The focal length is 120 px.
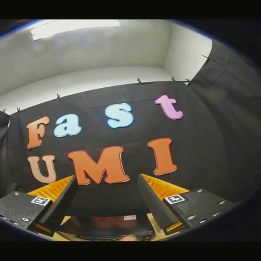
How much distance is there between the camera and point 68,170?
0.816m

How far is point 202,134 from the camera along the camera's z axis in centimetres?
101.2

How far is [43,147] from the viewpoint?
88.3cm

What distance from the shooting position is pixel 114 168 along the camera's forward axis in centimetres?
84.7

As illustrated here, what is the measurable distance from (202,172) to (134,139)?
0.718 meters

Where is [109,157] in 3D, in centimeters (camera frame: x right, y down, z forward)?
(-16.2, 23.5, 88.1)

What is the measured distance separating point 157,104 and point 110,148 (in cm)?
65.4

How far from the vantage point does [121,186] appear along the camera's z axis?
2.609 feet

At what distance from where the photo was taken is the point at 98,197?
0.744 metres

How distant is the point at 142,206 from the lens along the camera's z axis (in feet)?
2.396

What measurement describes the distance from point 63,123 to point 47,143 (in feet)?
0.912

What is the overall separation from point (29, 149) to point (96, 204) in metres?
0.904

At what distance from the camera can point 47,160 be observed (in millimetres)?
835

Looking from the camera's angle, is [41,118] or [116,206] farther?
[41,118]

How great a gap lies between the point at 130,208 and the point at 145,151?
53.5cm

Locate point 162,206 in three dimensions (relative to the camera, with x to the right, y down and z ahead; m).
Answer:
(0.032, 0.073, 0.080)

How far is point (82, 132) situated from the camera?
96.2 cm

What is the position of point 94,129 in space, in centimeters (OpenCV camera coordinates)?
(-30.6, -1.0, 97.9)

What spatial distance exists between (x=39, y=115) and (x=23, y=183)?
0.894 metres
